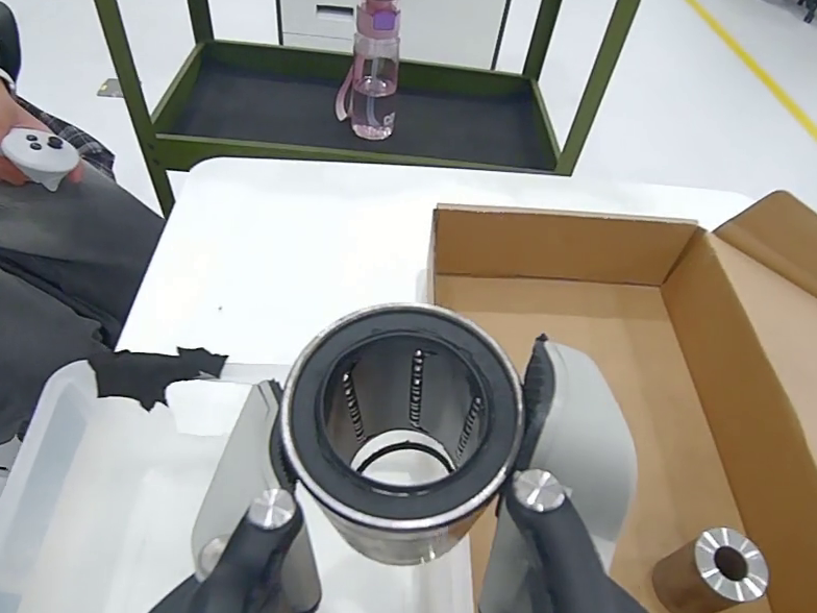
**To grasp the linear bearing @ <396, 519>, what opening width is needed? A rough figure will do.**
I'd put it at 5 centimetres.

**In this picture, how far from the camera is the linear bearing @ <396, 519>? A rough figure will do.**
The depth is 10 centimetres.

